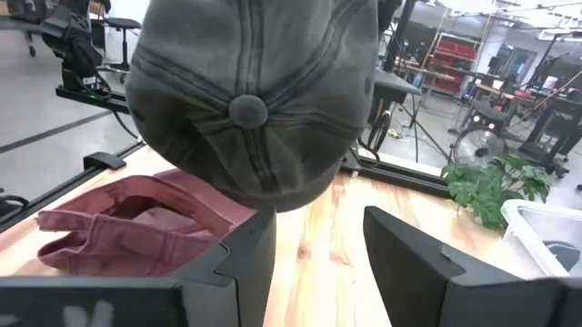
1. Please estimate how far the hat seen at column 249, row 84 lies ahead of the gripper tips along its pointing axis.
1.8 centimetres.
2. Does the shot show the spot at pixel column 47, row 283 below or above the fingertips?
Below.
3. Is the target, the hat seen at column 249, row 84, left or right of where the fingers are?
Left.
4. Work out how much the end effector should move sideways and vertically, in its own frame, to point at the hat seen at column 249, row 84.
Left: 2.7 centimetres, then up: 4.5 centimetres.
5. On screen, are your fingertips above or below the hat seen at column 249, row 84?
Below.
